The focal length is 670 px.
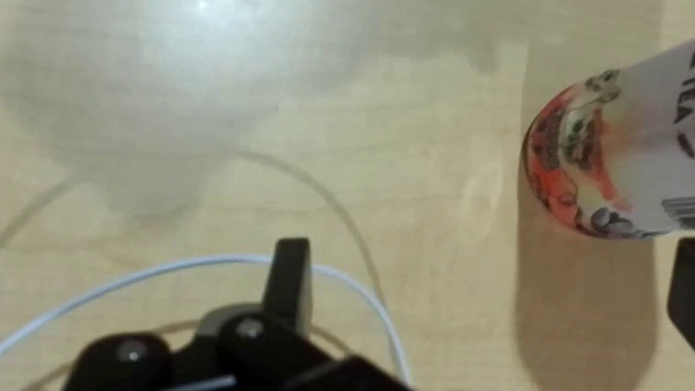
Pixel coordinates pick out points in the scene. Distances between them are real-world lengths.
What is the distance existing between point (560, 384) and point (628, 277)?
0.056 m

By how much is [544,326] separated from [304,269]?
0.166 metres

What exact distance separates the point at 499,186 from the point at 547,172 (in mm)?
26

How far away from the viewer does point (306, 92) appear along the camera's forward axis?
10.08 inches

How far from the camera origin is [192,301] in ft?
0.783

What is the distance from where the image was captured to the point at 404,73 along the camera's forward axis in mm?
268

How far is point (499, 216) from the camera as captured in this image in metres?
0.273

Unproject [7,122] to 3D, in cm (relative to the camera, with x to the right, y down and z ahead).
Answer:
(-11.3, -2.4, 22.7)

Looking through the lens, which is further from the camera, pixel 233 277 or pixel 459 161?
pixel 459 161

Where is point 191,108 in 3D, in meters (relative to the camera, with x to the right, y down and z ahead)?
(-0.056, -0.031, 0.244)

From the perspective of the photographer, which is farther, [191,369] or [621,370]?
[621,370]

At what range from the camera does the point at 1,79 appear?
22.7cm

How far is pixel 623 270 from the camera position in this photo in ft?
0.936

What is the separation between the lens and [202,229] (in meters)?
0.242

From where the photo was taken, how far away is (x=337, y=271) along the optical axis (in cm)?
25.2

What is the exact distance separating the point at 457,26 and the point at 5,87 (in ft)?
0.558

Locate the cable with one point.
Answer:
(211, 262)

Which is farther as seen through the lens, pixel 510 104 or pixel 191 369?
pixel 510 104
